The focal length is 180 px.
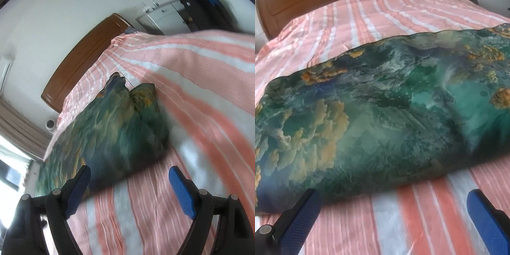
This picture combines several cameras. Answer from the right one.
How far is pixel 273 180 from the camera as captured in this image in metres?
0.165

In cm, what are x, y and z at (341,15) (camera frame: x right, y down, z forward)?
(-30.5, -81.9, 113.0)

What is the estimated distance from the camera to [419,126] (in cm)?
16.5

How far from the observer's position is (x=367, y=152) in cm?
15.9

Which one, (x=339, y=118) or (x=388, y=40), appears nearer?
(x=339, y=118)

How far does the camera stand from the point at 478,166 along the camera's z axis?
199 millimetres

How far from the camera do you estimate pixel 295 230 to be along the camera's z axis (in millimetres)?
75

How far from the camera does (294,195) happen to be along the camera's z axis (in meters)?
0.162

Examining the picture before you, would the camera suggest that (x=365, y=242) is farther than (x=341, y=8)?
No

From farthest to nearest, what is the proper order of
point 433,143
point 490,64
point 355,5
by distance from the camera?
point 355,5
point 490,64
point 433,143

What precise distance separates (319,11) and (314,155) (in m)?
1.533

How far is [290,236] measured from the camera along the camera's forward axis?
6.9 centimetres

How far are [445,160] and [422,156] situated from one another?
0.070ft

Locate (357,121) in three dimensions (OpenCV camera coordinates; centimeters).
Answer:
(-2.4, -0.6, 17.7)

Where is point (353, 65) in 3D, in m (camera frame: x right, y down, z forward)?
(-0.047, -0.100, 0.283)

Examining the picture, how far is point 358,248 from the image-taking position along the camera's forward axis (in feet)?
0.548

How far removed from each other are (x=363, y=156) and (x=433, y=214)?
100 mm

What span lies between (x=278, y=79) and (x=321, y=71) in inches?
4.23

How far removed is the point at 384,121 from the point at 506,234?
13.7 cm

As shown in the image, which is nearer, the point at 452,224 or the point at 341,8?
the point at 452,224

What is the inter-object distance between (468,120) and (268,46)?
1.835m

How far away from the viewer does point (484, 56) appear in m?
0.213

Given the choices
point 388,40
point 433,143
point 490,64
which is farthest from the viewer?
point 388,40
